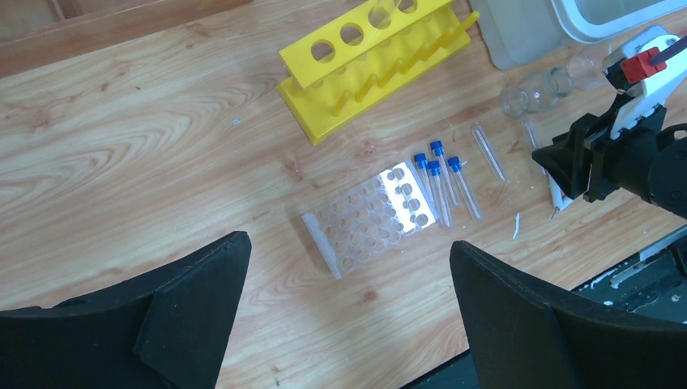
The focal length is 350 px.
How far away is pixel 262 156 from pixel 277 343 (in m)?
0.206

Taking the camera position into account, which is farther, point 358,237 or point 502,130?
point 502,130

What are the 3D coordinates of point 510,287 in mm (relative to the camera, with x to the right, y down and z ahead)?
(42, 23, 92)

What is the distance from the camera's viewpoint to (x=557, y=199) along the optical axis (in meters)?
0.445

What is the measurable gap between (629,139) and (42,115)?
1.830 feet

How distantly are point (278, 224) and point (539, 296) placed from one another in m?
0.329

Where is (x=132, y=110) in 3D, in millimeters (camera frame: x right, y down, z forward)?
(-227, -91, 362)

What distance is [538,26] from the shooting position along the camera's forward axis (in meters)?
0.343

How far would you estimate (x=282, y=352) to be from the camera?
0.385 meters

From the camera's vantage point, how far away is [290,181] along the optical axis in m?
0.392

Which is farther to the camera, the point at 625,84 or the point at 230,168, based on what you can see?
the point at 230,168

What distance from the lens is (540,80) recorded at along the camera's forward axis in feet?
1.255

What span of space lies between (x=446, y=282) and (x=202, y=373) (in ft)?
1.187

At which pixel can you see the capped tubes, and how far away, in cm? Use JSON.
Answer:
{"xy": [441, 194], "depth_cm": 42.1}

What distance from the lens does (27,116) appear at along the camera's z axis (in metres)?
0.343

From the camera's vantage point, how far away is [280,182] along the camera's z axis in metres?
0.390

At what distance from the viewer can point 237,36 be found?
15.14 inches

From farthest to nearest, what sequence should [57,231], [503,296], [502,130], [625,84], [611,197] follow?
[611,197] > [502,130] > [57,231] > [625,84] > [503,296]
